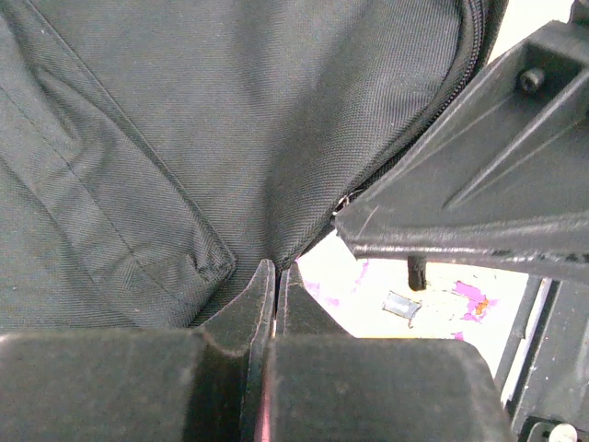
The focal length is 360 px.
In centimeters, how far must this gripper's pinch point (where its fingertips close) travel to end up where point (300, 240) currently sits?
1.5

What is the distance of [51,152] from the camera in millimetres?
201

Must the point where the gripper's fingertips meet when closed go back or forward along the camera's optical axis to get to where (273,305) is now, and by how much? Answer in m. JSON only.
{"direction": "back", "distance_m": 0.046}

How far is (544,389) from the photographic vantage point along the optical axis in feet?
1.064

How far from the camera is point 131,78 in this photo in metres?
0.209

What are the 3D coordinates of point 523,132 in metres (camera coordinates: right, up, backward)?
(0.061, 0.025, -0.096)

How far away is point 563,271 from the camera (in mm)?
101

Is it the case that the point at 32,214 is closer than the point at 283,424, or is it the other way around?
the point at 283,424

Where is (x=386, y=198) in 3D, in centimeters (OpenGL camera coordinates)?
(3.0, 0.9, -11.9)

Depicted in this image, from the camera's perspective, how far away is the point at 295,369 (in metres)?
0.032

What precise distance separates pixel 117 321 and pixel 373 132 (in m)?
0.179

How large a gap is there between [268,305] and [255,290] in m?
0.012

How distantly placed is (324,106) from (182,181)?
94 millimetres

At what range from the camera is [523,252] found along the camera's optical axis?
0.099 m

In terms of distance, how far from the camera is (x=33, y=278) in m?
0.204

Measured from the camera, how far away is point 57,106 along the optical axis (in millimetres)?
203

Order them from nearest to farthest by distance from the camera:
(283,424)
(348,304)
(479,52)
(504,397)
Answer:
(283,424) < (479,52) < (348,304) < (504,397)

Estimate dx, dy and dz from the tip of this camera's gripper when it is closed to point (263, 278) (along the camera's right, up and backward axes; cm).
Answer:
(-0.5, 0.1, 2.7)

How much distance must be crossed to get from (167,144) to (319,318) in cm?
16.4

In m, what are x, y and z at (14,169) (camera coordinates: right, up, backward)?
(-0.157, 0.031, -0.198)

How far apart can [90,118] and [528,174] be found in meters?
0.216

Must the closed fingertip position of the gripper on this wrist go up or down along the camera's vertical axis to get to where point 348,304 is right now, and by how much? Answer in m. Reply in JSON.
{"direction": "down", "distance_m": 0.038}

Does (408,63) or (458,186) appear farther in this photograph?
(408,63)

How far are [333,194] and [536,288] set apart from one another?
0.269 metres

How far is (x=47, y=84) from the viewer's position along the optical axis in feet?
0.656

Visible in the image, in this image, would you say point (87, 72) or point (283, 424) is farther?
point (87, 72)

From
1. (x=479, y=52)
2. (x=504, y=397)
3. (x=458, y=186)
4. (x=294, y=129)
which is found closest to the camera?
(x=458, y=186)
